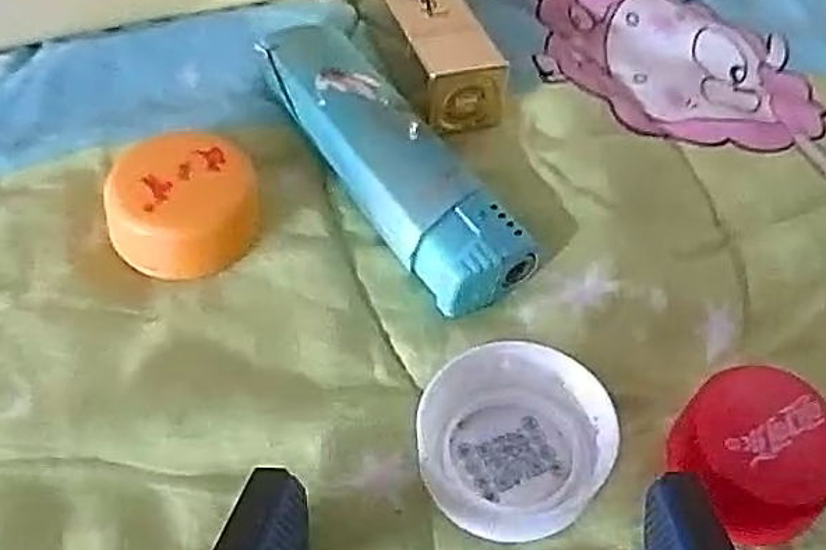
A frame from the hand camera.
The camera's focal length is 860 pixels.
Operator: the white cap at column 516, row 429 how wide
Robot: That'd be about 0.031 metres.
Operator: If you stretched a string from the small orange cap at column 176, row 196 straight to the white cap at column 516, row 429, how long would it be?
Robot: Approximately 0.074 metres.
